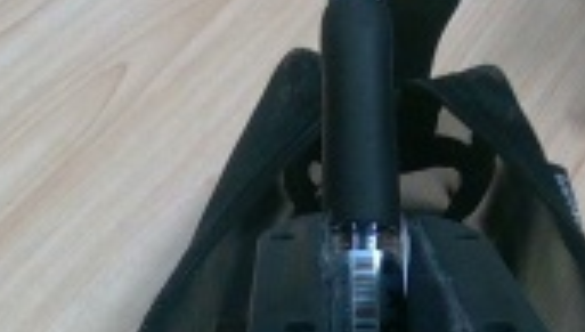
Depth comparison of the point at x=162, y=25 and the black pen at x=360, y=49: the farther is the point at x=162, y=25.
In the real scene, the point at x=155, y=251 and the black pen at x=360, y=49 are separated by 125 millimetres, point to point.
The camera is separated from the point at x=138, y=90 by 272 millimetres.
